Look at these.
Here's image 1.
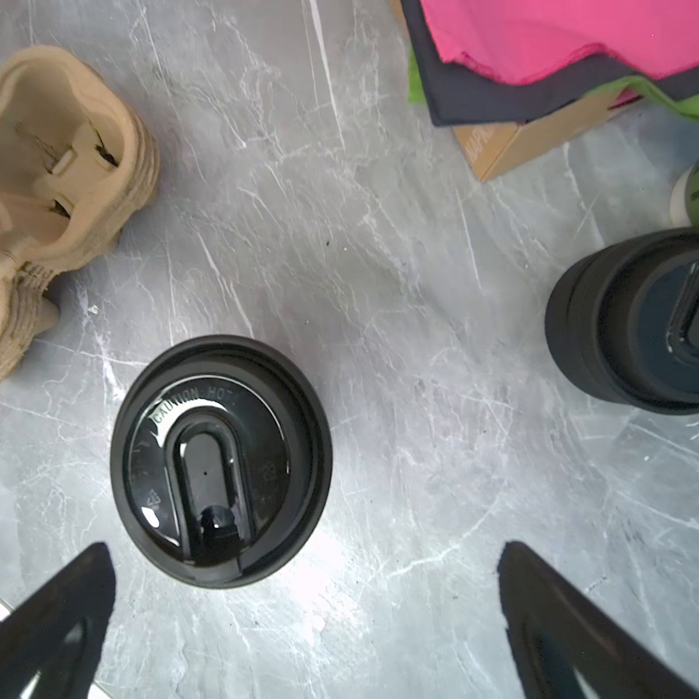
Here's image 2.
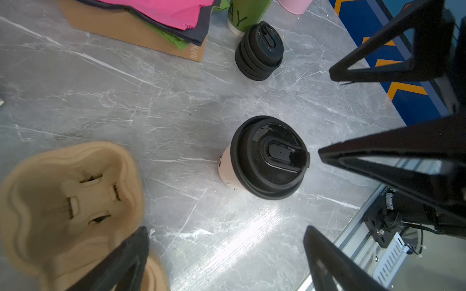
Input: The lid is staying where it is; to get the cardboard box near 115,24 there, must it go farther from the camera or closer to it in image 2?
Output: closer
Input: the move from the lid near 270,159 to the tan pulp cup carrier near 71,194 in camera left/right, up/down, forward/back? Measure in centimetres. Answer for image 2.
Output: left 22.2 cm, down 4.0 cm, forward 2.0 cm
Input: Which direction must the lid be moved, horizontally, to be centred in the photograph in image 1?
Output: right
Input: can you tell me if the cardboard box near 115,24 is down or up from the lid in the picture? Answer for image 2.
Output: up
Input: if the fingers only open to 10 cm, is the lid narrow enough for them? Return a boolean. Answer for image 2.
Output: true
